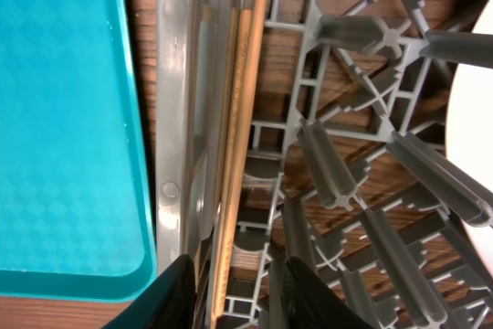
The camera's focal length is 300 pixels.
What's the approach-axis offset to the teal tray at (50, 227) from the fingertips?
119mm
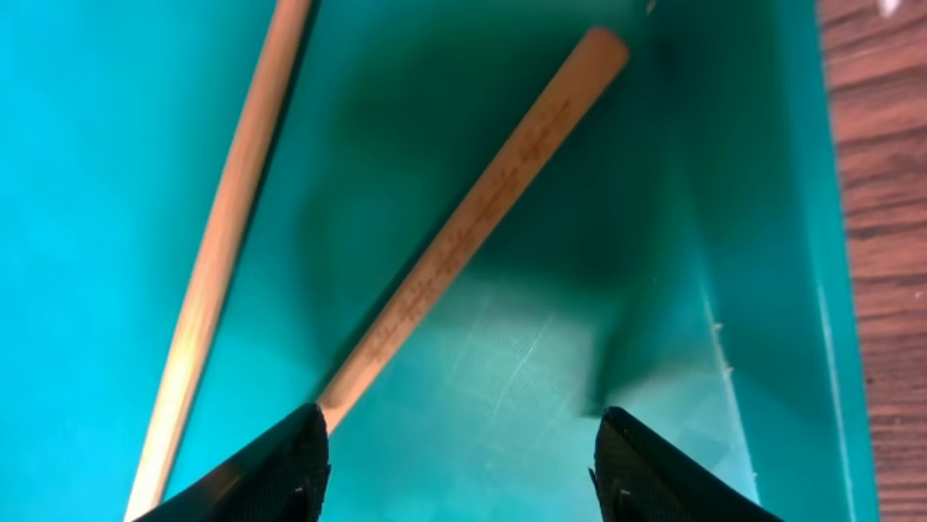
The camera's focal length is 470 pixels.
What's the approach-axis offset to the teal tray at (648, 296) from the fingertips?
8mm
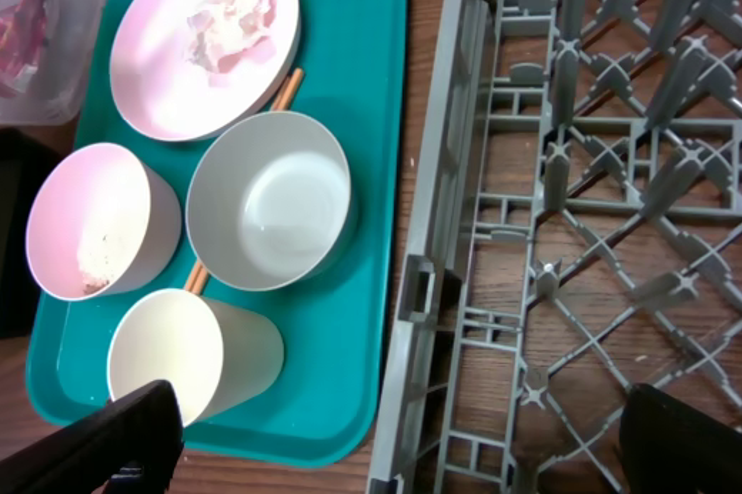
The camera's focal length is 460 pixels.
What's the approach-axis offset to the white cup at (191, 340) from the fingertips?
138mm
